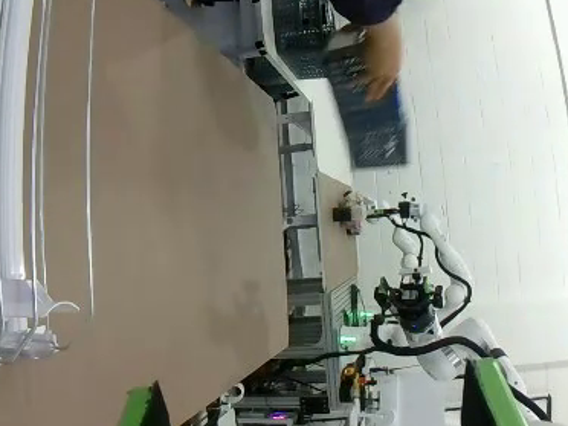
- the spot at (284, 309) range from camera: 129 centimeters
- nearer to lens (the spot at (206, 133) / the spot at (90, 202)): the spot at (90, 202)
- the spot at (562, 234) camera depth: 408 centimeters
- the spot at (300, 371) z distance from camera: 316 centimeters
- more remote of the spot at (60, 209) and the spot at (242, 142): the spot at (242, 142)
- the spot at (60, 209) to the spot at (562, 234) straight line: 434 centimeters
